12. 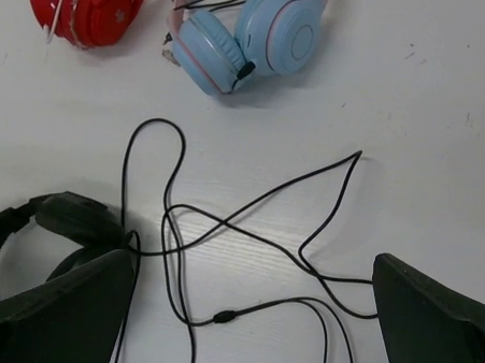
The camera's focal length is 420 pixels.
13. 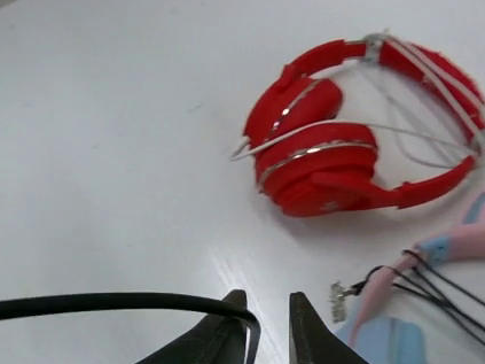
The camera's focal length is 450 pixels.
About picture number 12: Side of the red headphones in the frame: left.
